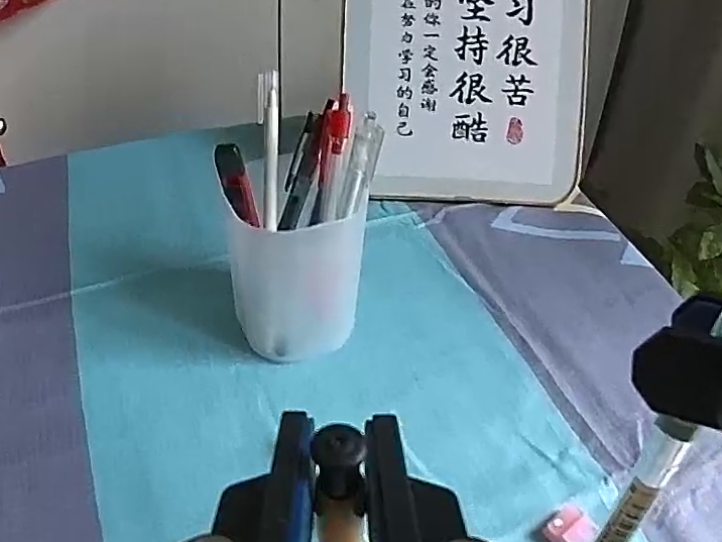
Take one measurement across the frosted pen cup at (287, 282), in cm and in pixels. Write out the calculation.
Actual span ≈ 6.6 cm
Edges: (232, 283), (358, 282)
Apparent span = √((358 − 232)² + (283 − 282)²) = 126 px
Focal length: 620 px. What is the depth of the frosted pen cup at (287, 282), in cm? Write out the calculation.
Depth = focal length × actual span ÷ apparent span = 620 × 6.6 ÷ 126 = 32.5 cm
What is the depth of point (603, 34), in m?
0.85
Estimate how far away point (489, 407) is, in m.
0.33
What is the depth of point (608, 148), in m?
1.00
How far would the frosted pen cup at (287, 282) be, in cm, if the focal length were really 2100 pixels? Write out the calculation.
Depth = focal length × actual span ÷ apparent span = 2100 × 6.6 ÷ 126 = 110.0 cm
